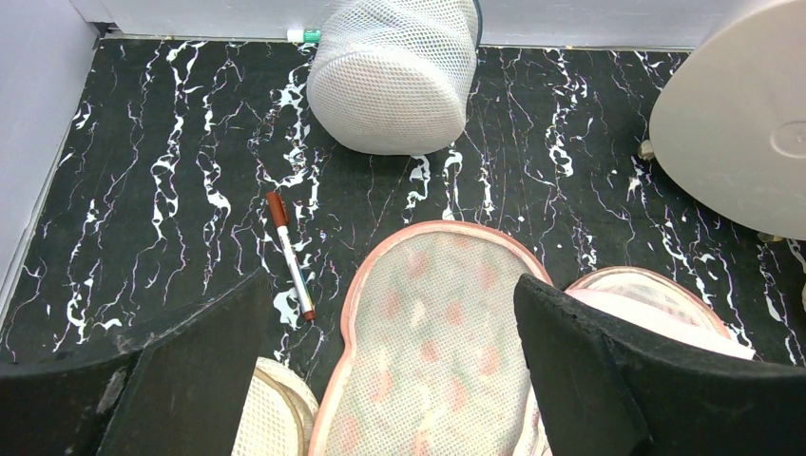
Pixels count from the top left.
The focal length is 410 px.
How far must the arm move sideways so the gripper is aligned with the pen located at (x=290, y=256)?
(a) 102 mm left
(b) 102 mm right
a
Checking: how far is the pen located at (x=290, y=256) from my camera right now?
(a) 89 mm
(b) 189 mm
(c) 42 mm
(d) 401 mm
d
